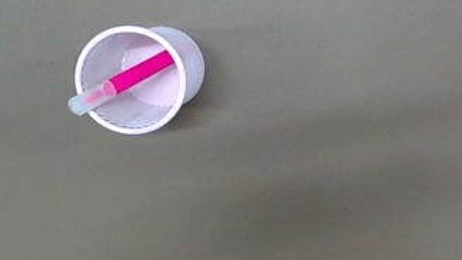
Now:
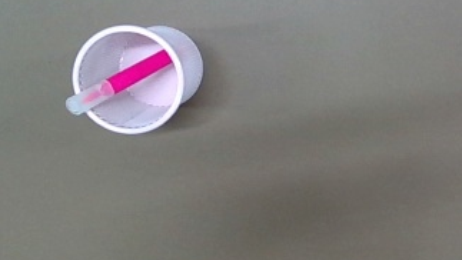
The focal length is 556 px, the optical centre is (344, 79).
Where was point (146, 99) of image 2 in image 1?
[148, 99]
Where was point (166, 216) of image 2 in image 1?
[167, 216]
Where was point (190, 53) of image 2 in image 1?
[192, 54]
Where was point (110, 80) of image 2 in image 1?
[112, 81]
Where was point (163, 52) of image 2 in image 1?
[165, 52]
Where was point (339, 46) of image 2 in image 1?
[341, 47]
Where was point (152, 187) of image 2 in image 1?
[153, 188]
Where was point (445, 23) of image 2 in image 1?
[446, 24]
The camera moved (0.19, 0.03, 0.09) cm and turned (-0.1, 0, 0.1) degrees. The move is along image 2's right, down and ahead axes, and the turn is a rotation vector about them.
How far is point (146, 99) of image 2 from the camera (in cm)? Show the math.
In image 1: (148, 99)
Lens distortion: small
Without the rotation = (148, 99) rotated by (0.1, 0, -0.1) degrees = (148, 98)
Shift in x = 148 - 146 = 2 px, too small to triangulate
Depth ≈ 54.6 cm
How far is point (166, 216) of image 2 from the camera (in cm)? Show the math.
In image 1: (167, 216)
Lens distortion: small
Without the rotation = (167, 216) rotated by (0.1, 0, -0.1) degrees = (167, 215)
Shift in x = 167 - 166 = 1 px, too small to triangulate
Depth ≈ 57.4 cm
